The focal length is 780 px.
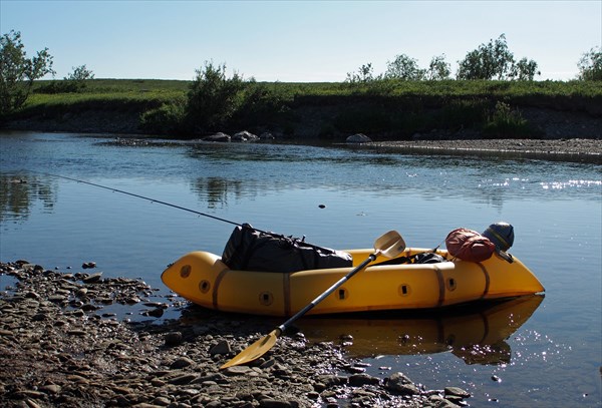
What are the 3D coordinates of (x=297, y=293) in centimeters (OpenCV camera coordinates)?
(-4, 90, 788)

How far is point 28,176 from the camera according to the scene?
2064cm

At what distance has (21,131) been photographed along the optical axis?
45.0 metres

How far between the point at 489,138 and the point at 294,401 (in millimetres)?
34499

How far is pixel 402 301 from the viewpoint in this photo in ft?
26.9

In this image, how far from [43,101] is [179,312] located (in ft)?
160

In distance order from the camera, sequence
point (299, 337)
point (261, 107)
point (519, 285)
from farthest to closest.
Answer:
point (261, 107) → point (519, 285) → point (299, 337)

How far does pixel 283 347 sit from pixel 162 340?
3.59 ft

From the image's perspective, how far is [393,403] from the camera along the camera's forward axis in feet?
18.4

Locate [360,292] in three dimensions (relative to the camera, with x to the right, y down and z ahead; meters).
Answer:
(0.62, 0.91, 8.06)

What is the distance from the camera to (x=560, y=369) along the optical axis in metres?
6.61

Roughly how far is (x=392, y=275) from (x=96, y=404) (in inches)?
150

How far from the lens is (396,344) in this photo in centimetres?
730

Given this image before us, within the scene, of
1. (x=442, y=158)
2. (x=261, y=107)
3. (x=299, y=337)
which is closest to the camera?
(x=299, y=337)

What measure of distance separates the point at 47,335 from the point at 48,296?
151cm

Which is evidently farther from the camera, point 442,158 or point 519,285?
point 442,158

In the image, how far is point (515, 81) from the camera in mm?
47281

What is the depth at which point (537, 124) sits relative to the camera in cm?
3878

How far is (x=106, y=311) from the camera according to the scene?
7.85 m

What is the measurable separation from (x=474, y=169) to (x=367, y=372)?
1857 cm

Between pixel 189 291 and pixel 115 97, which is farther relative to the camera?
pixel 115 97

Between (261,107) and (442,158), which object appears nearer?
(442,158)

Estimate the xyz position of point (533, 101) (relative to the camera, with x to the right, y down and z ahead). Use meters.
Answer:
(12.14, -5.35, 40.69)
